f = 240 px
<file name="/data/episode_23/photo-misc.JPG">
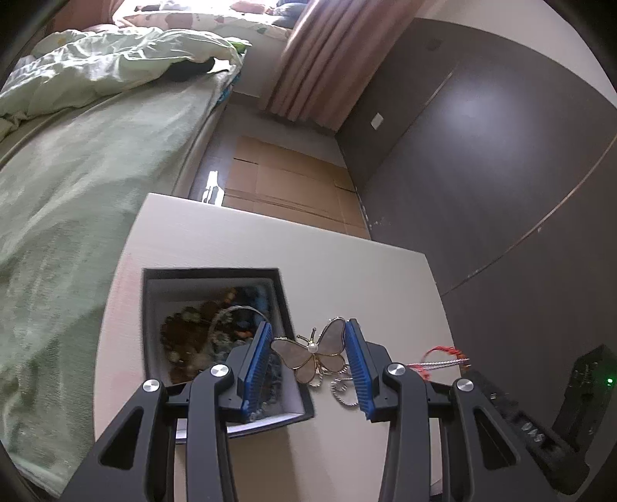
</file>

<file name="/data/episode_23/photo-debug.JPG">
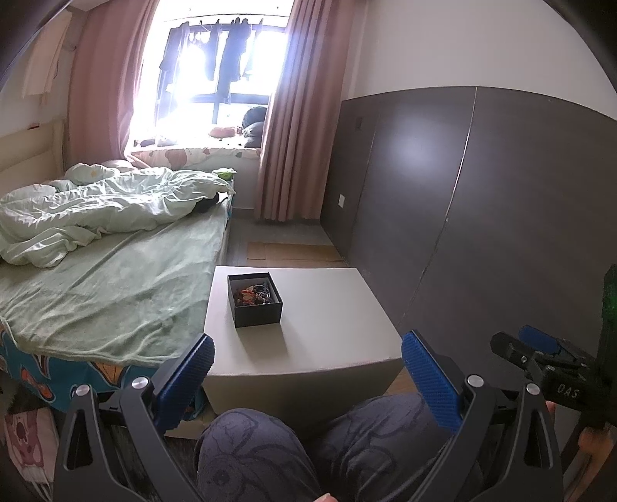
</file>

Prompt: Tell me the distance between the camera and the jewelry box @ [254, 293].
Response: ~54.6 centimeters.

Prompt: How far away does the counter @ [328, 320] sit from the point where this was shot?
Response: ~54.5 centimeters.

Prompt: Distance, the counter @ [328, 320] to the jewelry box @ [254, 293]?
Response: ~18.6 centimeters.

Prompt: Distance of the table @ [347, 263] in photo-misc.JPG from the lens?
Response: ~30.4 centimeters.

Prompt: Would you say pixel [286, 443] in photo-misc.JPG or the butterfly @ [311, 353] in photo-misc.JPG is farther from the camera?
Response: Pixel [286, 443] in photo-misc.JPG.

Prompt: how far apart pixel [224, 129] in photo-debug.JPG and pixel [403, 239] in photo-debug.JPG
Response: ~221.1 centimeters.

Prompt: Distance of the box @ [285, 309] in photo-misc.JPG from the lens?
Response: ~17.0 centimeters.

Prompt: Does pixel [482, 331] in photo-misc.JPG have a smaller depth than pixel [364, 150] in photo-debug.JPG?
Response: Yes.

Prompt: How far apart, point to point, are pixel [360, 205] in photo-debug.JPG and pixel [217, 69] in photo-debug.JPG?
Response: ~202.5 centimeters.

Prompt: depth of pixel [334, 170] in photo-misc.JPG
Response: ~132.2 centimeters.

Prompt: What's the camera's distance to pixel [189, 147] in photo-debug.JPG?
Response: ~166.6 centimeters.

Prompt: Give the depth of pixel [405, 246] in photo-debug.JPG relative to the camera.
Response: ~104.1 centimeters.

